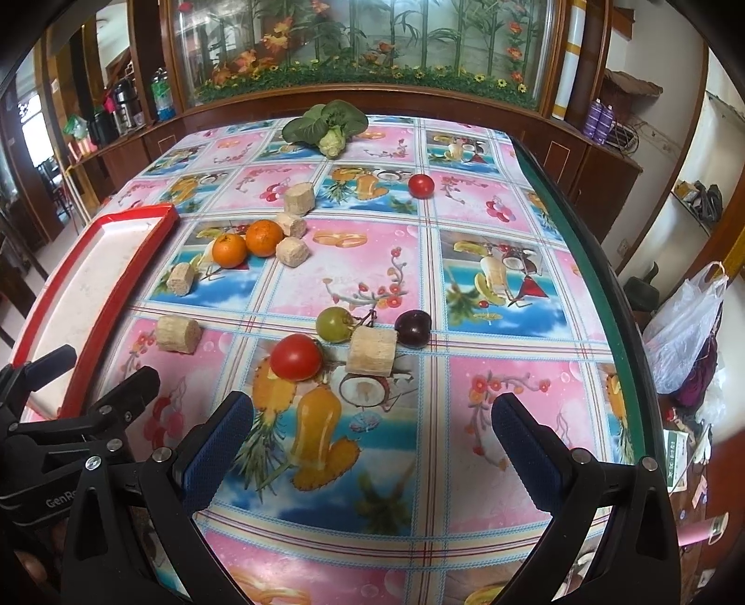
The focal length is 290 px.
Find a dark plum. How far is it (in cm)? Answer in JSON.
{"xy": [413, 328], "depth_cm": 19.0}
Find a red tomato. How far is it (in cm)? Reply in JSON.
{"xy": [297, 357], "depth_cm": 17.1}
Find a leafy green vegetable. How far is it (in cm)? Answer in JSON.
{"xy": [328, 128], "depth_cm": 37.0}
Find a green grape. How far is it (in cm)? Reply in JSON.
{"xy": [334, 324], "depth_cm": 18.8}
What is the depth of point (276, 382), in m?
0.185
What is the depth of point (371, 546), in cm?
12.0
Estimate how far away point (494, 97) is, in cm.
91.3
